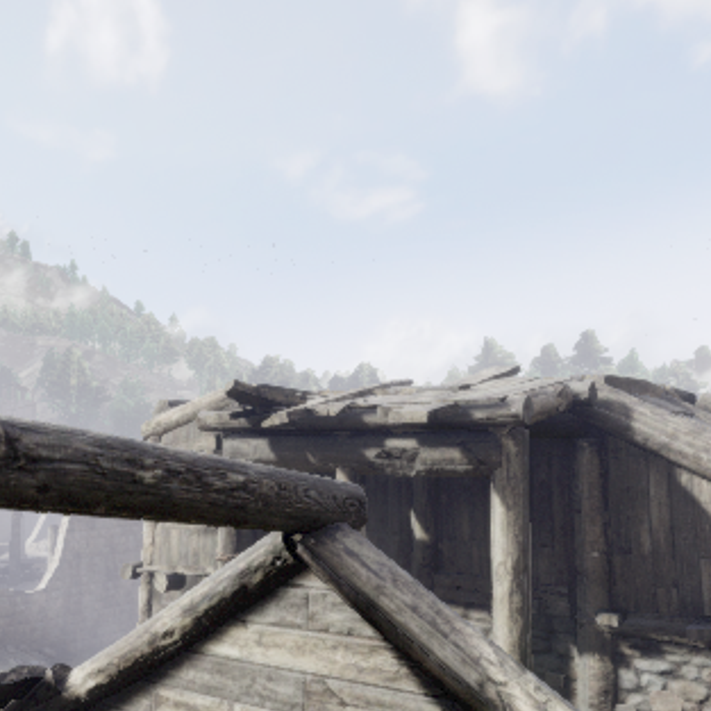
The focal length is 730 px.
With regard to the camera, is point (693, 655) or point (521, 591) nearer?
point (521, 591)

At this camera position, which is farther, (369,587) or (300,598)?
(300,598)

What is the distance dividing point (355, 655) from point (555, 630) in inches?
253

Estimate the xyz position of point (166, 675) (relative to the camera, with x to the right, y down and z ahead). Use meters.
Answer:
(-1.53, 2.64, 5.47)

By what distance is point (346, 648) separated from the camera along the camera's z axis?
189 inches

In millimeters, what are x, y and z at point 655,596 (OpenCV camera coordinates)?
(3745, 3157, 9718)

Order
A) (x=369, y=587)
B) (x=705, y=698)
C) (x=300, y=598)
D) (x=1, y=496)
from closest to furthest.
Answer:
(x=1, y=496)
(x=369, y=587)
(x=300, y=598)
(x=705, y=698)

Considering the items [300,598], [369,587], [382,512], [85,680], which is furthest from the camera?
[382,512]

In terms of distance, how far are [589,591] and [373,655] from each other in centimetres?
621

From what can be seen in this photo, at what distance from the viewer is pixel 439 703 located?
4.40 meters

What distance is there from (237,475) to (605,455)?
23.8 ft

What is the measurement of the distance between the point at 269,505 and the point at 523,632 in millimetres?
5058

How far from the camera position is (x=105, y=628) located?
102ft

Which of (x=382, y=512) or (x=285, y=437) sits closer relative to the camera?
(x=285, y=437)

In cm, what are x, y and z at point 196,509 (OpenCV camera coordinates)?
(-93, 91, 407)

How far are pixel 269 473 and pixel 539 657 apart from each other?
7383 millimetres

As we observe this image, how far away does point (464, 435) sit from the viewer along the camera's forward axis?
9110 millimetres

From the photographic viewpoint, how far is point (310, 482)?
4.96 m

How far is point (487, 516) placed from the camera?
1108 centimetres

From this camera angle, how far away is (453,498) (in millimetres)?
11420

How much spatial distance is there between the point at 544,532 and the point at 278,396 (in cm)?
420

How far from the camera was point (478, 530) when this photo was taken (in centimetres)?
1113

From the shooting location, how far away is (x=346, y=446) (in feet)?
32.7
